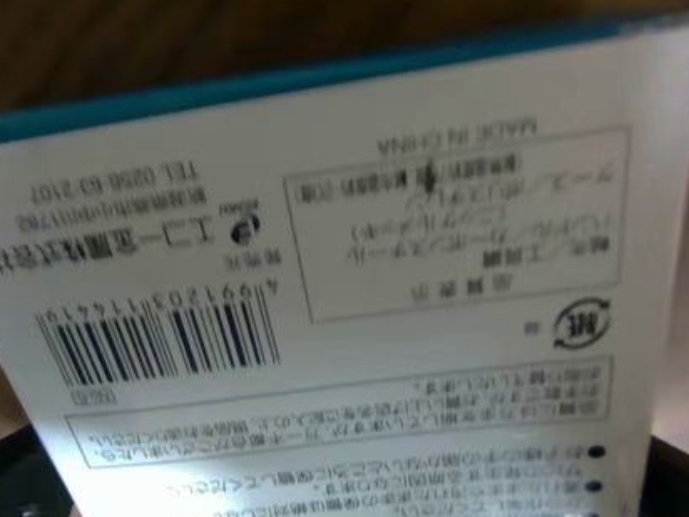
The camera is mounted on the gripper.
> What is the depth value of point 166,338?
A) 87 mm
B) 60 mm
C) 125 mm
B) 60 mm
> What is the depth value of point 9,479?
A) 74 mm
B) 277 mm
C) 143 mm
A) 74 mm
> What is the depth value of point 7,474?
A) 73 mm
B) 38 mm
A) 73 mm
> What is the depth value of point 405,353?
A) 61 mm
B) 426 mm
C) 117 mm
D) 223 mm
A) 61 mm
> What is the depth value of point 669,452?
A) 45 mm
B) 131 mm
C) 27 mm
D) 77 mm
D) 77 mm
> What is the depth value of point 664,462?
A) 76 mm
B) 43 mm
A) 76 mm
